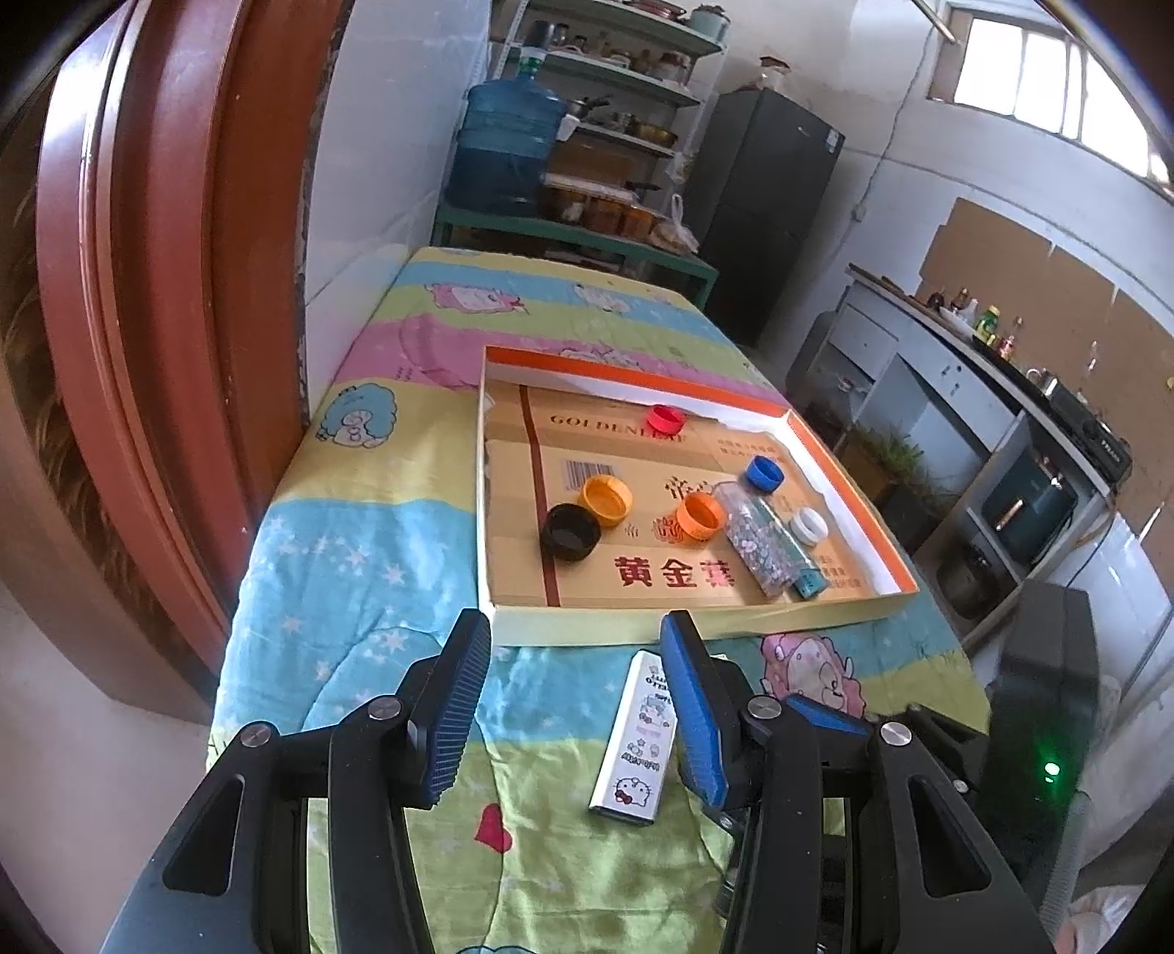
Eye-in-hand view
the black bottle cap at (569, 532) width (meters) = 0.029
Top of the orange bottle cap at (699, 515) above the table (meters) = 0.015
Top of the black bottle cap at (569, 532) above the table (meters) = 0.016
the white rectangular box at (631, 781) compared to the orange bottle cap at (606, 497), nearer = white rectangular box
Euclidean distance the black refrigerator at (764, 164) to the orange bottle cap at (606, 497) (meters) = 2.317
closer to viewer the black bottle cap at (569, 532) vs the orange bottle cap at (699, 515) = black bottle cap
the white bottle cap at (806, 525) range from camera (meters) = 0.317
